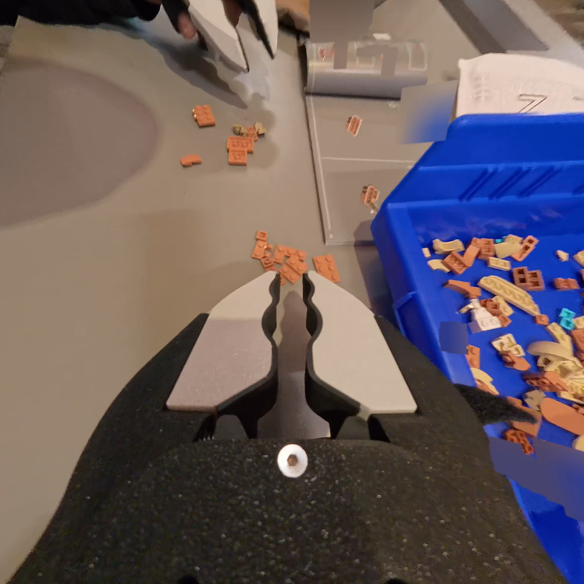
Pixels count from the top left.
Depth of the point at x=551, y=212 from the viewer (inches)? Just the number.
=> 7
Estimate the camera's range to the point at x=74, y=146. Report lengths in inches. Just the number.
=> 8
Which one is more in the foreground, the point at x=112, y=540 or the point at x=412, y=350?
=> point at x=112, y=540
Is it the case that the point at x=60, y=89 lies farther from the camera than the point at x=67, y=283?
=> Yes.
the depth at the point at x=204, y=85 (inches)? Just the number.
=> 10
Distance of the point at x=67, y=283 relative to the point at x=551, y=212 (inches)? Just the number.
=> 14
